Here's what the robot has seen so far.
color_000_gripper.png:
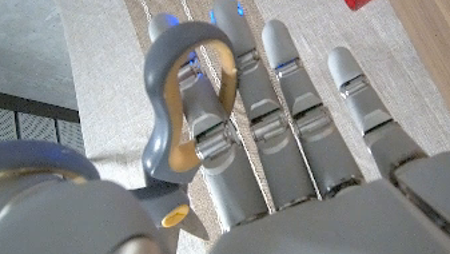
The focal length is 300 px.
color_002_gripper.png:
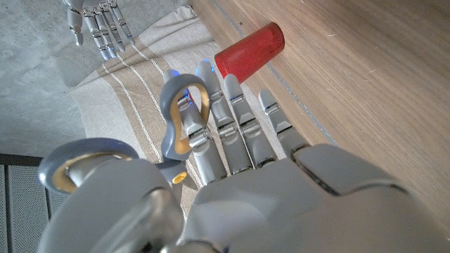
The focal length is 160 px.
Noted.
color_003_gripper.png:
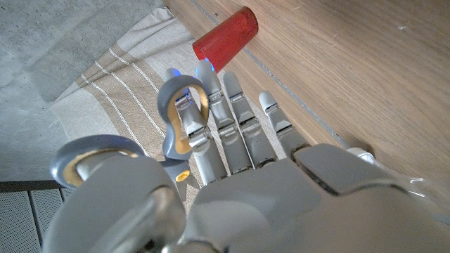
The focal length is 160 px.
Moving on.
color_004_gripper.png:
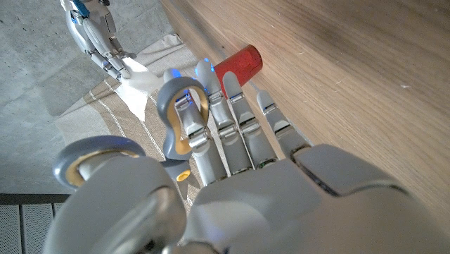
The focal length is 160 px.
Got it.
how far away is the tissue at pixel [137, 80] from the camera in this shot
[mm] 397 mm.
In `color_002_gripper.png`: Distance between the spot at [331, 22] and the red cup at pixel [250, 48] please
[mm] About 134 mm apart.
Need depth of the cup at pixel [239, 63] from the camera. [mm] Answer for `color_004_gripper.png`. I'd estimate 334 mm.
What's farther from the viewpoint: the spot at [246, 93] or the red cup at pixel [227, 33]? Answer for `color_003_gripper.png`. The spot at [246, 93] is deeper.
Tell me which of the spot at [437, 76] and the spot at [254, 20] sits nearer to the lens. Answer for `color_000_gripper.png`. The spot at [437, 76] is in front.
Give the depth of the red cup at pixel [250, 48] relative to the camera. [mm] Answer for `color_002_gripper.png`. About 306 mm from the camera.
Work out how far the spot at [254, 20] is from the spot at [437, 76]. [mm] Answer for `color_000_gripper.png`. Close to 398 mm.
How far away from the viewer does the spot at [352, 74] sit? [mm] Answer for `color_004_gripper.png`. Maybe 193 mm.
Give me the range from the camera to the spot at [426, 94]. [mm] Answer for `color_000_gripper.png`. The camera is 513 mm from the spot at [426, 94].
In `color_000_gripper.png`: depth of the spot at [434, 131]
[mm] Estimated at 497 mm.
